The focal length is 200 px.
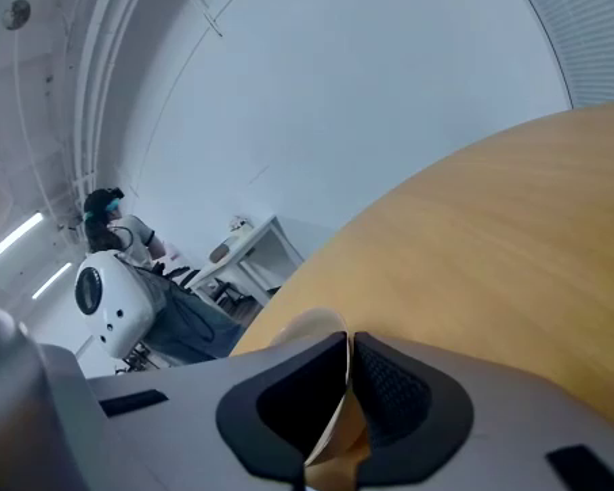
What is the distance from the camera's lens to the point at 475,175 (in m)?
0.24

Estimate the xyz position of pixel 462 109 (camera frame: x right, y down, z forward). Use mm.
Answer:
(712, -653, 662)

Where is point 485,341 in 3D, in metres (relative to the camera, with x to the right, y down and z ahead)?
(0.112, 0.066, 0.095)

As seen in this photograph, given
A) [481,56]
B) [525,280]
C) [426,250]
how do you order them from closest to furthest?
[525,280] < [426,250] < [481,56]

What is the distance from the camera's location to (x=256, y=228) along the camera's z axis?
1.50m

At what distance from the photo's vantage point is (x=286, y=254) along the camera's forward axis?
175.0 centimetres

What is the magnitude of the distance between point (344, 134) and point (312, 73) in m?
0.38

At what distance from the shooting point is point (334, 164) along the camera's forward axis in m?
1.14

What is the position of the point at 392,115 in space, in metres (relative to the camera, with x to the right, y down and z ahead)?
(0.405, -0.653, 0.843)

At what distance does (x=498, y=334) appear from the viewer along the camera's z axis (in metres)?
0.09

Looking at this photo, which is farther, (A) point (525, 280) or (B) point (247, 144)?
(B) point (247, 144)

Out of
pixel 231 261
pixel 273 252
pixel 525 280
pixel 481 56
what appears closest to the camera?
pixel 525 280

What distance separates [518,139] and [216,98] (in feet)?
5.38

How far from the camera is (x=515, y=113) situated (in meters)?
0.53

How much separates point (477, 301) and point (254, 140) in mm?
1451

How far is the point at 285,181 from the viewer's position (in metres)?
1.35

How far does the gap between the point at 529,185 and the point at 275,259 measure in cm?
180.7

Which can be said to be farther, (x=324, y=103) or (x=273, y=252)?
(x=273, y=252)

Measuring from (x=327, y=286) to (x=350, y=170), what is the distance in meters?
0.99

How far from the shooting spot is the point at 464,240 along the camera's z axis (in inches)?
6.70

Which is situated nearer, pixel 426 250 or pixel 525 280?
pixel 525 280

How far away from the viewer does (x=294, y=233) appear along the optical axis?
1.59 meters

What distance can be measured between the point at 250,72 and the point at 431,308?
146.7 cm
